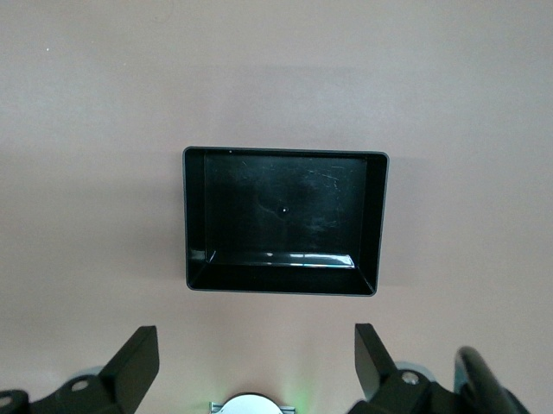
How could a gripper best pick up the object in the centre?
pinch one of its raised walls

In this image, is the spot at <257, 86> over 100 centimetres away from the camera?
no

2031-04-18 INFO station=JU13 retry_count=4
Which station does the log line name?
JU13

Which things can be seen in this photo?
black tray, pale surface, dark gripper parts

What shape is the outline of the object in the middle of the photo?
It is roughly a rectangle.

